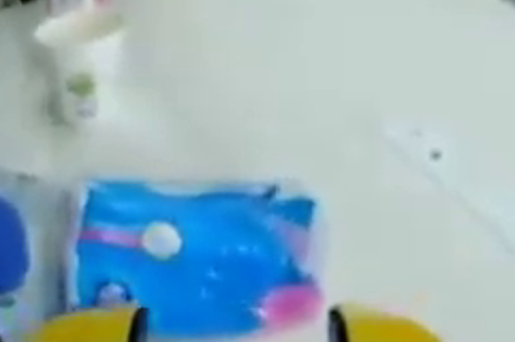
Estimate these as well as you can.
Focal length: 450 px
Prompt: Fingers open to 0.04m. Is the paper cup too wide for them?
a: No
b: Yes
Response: b

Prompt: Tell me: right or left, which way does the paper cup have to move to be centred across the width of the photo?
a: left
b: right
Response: b

